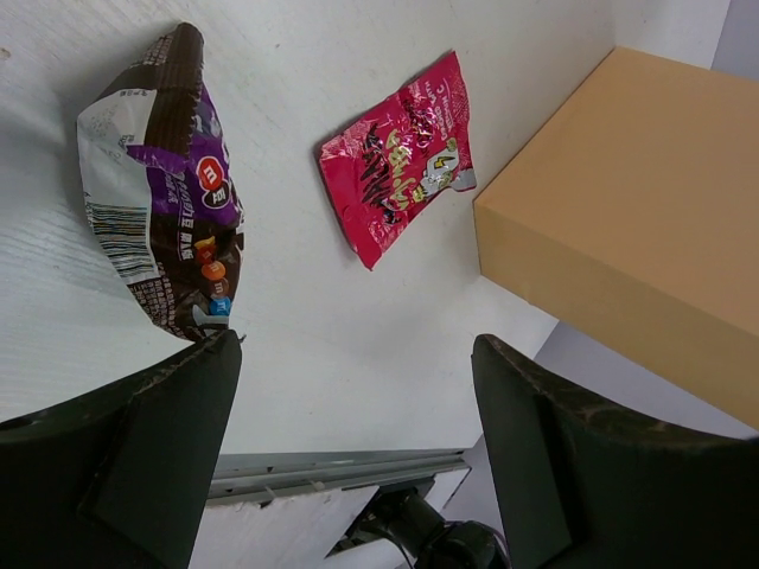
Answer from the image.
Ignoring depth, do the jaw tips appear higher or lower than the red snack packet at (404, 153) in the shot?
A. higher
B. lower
B. lower
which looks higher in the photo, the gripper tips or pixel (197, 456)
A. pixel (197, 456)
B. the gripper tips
B. the gripper tips
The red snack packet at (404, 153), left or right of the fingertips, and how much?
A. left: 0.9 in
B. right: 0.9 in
B. right: 0.9 in
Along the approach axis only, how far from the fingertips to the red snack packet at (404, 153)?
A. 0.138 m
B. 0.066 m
A. 0.138 m
